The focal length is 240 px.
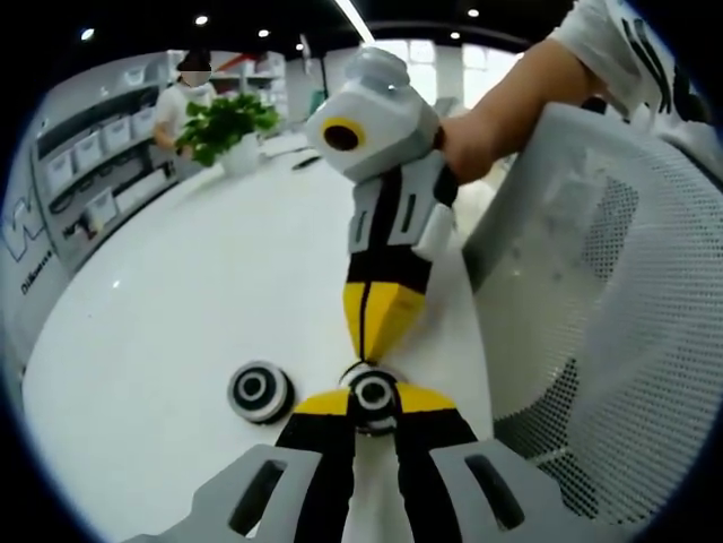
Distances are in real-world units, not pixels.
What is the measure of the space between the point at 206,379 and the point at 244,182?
0.572m

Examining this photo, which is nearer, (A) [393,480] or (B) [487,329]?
(A) [393,480]

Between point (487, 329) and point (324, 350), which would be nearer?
point (324, 350)

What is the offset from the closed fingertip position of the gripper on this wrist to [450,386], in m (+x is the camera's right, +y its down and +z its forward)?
(0.049, 0.011, 0.023)

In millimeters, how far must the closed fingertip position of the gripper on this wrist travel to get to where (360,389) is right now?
13

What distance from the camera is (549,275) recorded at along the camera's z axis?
0.157m

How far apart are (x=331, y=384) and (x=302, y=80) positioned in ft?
15.510

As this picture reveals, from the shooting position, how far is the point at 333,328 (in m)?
0.182

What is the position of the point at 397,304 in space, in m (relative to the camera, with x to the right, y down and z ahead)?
(0.015, 0.014, 0.126)

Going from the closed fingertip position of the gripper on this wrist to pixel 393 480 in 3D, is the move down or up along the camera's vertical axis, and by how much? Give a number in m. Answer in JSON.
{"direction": "down", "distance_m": 0.051}

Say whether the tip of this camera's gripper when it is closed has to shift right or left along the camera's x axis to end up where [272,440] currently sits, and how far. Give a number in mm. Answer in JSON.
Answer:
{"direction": "left", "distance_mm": 62}

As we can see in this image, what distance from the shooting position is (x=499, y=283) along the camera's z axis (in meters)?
0.214

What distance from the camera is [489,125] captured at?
0.539 feet

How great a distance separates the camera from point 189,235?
1.141ft

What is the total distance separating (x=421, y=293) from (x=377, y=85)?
12.6cm

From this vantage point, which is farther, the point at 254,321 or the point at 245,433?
the point at 254,321

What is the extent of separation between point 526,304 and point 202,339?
28.8 cm

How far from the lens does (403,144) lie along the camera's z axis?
0.127 meters

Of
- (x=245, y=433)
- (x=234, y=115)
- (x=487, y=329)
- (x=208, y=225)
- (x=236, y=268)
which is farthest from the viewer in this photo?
(x=234, y=115)

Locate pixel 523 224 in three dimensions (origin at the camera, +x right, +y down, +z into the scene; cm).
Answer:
(14.6, -5.1, 19.0)

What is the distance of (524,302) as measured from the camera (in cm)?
17.8

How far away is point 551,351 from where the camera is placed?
0.450 ft

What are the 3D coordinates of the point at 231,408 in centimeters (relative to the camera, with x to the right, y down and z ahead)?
(-9.6, 9.0, 13.0)

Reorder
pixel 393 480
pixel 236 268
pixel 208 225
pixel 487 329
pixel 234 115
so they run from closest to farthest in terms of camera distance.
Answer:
pixel 393 480 → pixel 487 329 → pixel 236 268 → pixel 208 225 → pixel 234 115

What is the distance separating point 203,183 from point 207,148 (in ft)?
0.667

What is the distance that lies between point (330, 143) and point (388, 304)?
105 millimetres

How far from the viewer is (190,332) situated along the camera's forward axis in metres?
0.182
